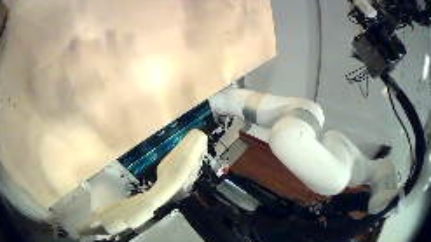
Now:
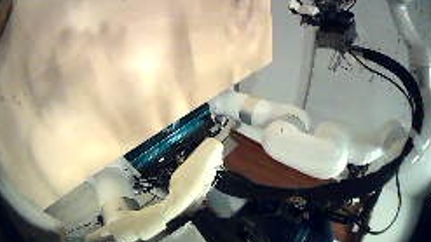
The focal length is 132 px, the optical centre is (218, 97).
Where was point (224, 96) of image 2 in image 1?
[225, 93]
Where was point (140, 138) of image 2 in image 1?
[134, 140]
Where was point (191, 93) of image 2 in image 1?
[187, 90]
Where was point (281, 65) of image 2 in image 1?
[288, 61]
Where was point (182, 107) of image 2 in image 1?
[180, 107]
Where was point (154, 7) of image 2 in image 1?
[141, 3]
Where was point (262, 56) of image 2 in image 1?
[265, 50]
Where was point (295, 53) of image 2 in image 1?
[301, 47]
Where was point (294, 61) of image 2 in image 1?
[300, 56]
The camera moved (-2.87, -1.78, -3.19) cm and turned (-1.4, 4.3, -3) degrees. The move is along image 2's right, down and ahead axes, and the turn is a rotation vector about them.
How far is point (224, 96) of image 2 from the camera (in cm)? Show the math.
Match in image 1: (225, 93)
Lens distortion: small
With the camera's turn undone = (225, 93) rotated by (1.4, -4.3, 3) degrees = (215, 90)
Disparity in x = 215 − 224 = -9 px, too small to triangulate
Estimated depth ≈ 46.6 cm
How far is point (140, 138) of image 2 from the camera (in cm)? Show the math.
Match in image 1: (134, 140)
Lens distortion: too large to triangulate
Estimated depth ≈ 27.9 cm
